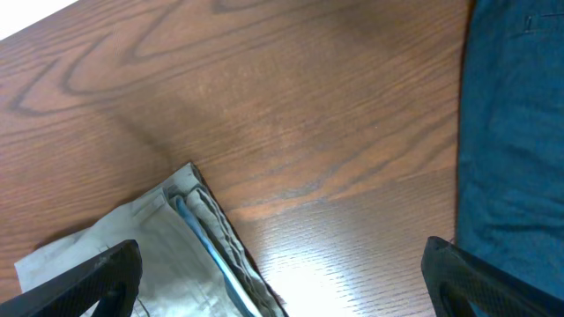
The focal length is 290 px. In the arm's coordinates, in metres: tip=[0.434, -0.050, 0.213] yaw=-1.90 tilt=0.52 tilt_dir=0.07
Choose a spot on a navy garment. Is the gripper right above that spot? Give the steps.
Navy garment: at (516, 132)
Where the gripper would land: (324, 198)
Gap right in the picture ≈ 0.175 m
Gap up in the picture ≈ 0.065 m
Picture right, in the arm's axes = (cos(yaw), sin(yaw)) = (cos(-1.90), sin(-1.90)) = (-0.323, -0.946)
Picture up, in the arm's axes = (-sin(yaw), cos(yaw)) = (0.946, -0.323)
Move = gap right · picture right + gap up · picture up = 0.175 · (-0.323, -0.946) + 0.065 · (0.946, -0.323) = (0.005, -0.187) m
Goal = tip + move = (0.434, -0.050) + (0.005, -0.187) = (0.439, -0.237) m
Distance to move = √(0.005² + (-0.187)²) = 0.187 m
Lined up (within 0.02 m)? 0.187 ≥ 0.02, so no
